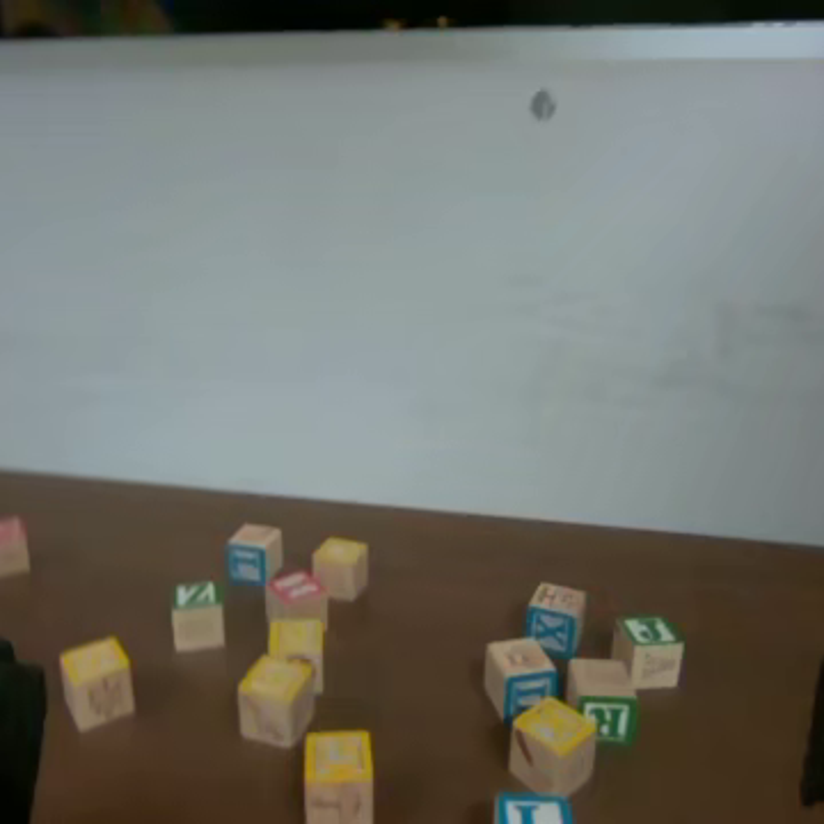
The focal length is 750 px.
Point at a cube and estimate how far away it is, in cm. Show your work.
Pixel: (339, 751)
Opposite edges: (305, 777), (371, 777)
Apparent size = 371 - 305 = 66 px
True size ≈ 3.0 cm
Distance = focal length * true size / apparent size = 750 * 3.0 / 66 = 34.1 cm
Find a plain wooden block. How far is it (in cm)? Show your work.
Pixel: (273, 694)
Opposite edges: (267, 741), (283, 663)
Apparent size = sqrt((283 - 267)^2 + (741 - 663)^2) = 80 px
True size ≈ 4.0 cm
Distance = focal length * true size / apparent size = 750 * 4.0 / 80 = 37.5 cm
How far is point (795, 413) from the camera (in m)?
0.59
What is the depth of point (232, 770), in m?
0.38
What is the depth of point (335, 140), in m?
0.60
